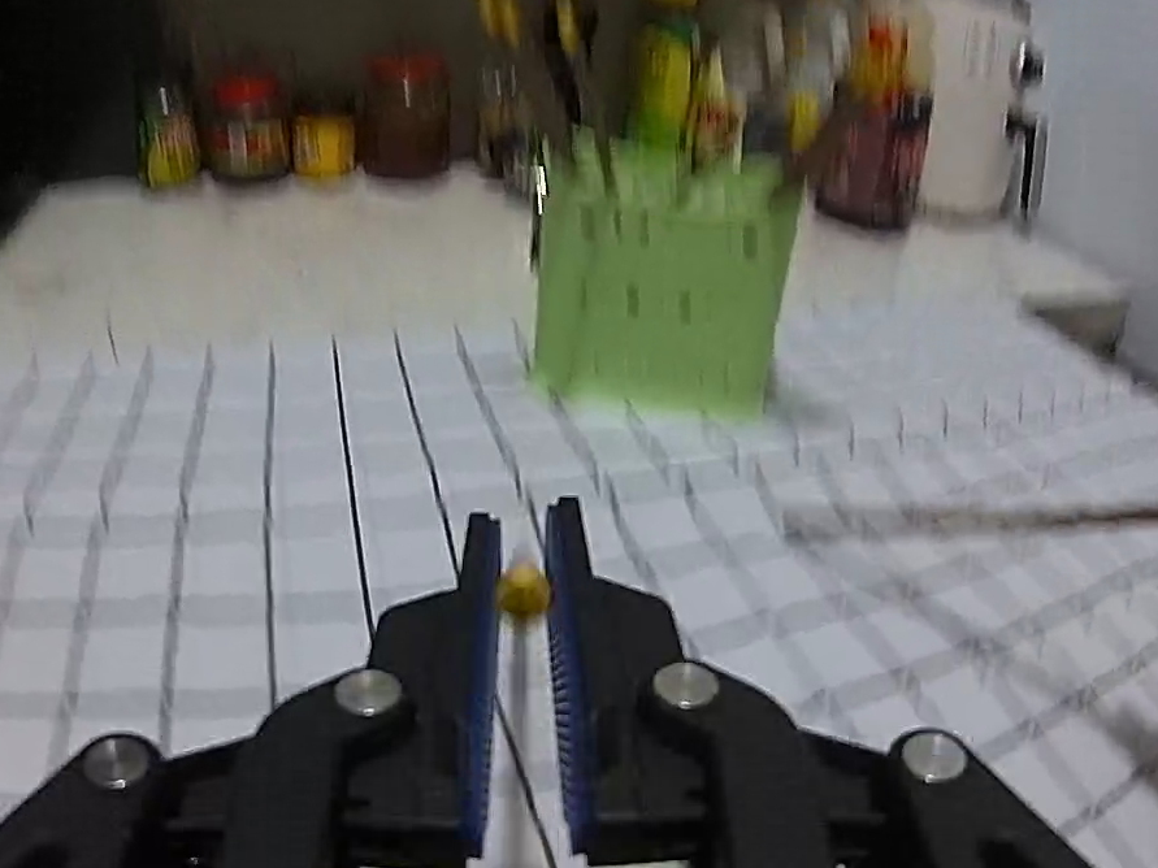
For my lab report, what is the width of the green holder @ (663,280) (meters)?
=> ~0.134 meters
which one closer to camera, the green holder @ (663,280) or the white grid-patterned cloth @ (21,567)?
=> the white grid-patterned cloth
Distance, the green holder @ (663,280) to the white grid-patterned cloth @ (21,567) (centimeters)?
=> ~34.9 centimeters
